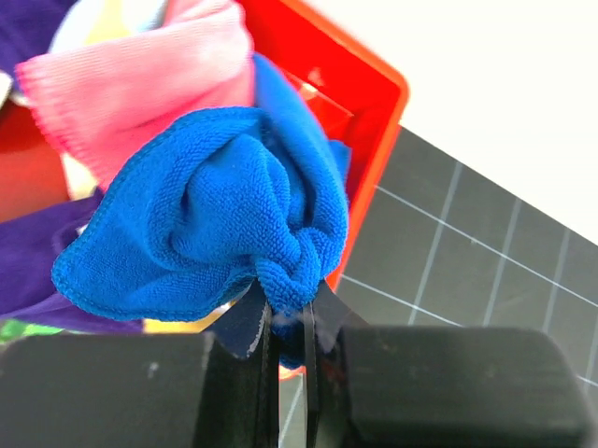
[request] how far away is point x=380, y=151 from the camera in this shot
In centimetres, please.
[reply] 32.5
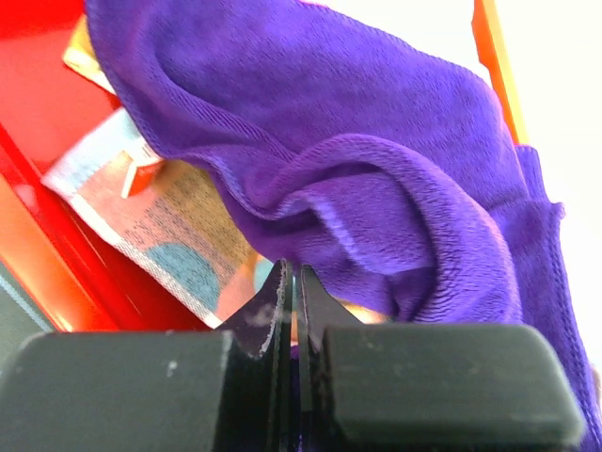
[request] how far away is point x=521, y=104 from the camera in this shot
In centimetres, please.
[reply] 26.3
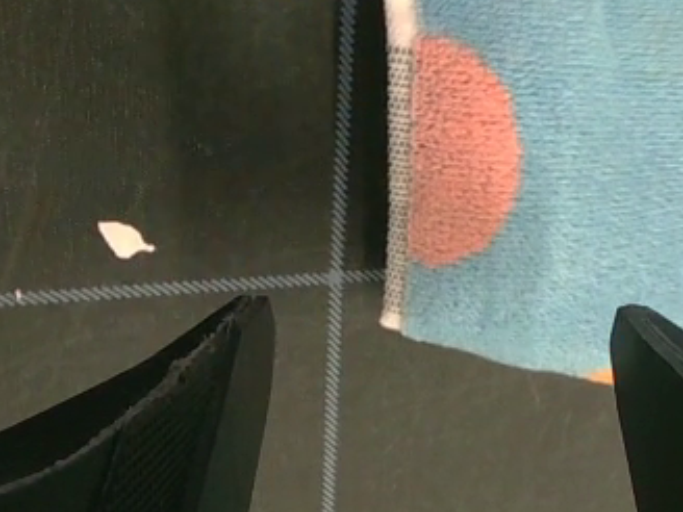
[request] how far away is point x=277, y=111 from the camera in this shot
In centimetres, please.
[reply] 17.7
